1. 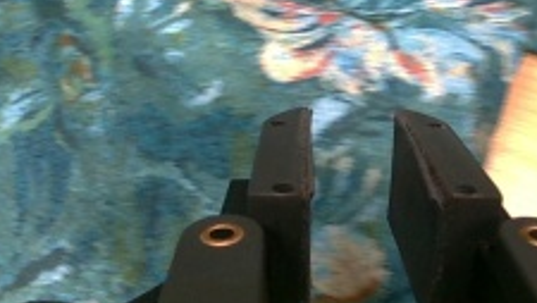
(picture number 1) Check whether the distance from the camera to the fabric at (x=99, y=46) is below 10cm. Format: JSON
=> {"value": false}
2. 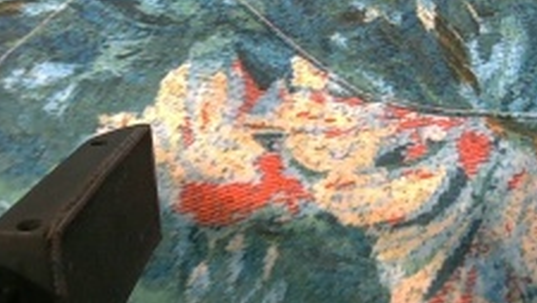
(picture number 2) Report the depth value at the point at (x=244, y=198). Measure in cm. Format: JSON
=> {"value_cm": 12.2}
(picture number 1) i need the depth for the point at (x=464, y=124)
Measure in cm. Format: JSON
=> {"value_cm": 16.9}
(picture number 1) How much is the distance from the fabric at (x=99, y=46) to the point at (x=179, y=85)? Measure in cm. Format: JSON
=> {"value_cm": 3.4}
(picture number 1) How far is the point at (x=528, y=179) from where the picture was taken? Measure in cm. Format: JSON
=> {"value_cm": 16.0}
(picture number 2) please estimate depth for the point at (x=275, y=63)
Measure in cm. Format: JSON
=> {"value_cm": 13.8}
